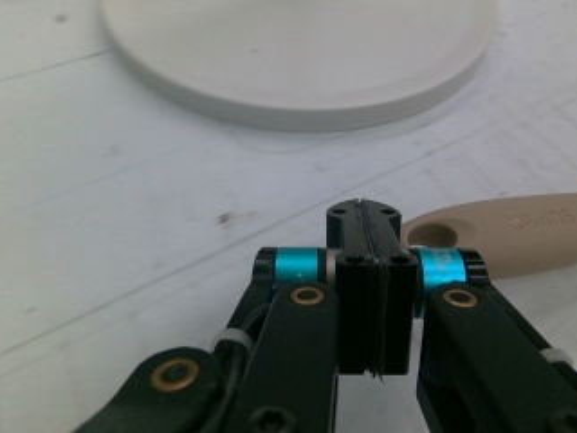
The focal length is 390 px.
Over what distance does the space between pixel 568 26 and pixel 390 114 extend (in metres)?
0.140

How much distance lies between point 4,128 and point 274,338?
168 millimetres

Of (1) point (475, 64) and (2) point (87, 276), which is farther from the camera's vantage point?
(1) point (475, 64)

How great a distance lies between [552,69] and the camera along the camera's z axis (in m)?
0.189

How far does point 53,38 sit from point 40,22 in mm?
17

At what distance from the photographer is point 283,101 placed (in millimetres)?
162

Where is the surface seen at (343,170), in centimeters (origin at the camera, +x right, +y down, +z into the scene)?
(2.2, -1.8, 15.6)

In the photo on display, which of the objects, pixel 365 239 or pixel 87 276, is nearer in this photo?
pixel 365 239

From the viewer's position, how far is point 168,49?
7.11 inches

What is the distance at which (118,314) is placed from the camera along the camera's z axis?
0.419 ft

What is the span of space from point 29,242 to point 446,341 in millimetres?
140

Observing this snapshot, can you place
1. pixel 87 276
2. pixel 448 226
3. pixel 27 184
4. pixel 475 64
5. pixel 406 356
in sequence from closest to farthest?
pixel 406 356 → pixel 448 226 → pixel 87 276 → pixel 27 184 → pixel 475 64

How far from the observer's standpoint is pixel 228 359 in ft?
0.209

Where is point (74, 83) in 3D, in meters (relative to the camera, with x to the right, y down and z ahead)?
(-0.096, -0.060, 0.185)

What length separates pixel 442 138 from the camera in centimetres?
16.5

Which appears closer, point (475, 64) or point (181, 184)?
point (181, 184)

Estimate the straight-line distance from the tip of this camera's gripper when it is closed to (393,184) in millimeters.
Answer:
50

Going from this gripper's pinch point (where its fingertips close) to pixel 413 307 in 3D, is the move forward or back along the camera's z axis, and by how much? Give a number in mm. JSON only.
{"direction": "back", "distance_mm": 34}

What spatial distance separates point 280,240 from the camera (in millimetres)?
140

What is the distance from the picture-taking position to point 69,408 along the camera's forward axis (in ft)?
0.373

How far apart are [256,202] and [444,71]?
0.106 m

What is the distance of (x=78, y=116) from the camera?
17.4 cm

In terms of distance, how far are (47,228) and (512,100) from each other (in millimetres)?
203

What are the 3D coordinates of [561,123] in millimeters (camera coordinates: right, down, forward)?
(126, -43, 169)

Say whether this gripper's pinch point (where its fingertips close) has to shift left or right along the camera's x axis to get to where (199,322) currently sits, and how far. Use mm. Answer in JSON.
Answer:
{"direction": "left", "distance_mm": 47}

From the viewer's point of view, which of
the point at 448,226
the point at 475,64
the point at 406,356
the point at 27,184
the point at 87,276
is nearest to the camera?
the point at 406,356

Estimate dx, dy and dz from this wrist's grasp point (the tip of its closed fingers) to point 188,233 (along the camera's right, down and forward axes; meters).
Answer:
(-0.055, -0.001, 0.030)
